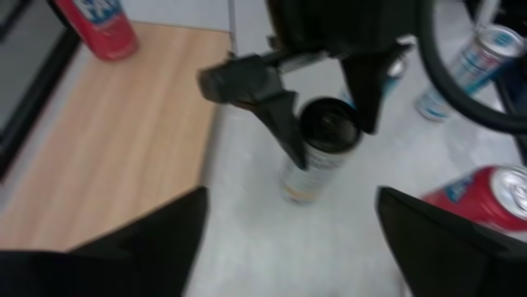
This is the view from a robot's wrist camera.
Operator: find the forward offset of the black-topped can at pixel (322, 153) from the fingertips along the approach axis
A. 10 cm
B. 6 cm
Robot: A. 10 cm
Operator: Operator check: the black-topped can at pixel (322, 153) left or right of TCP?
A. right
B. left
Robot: A. right
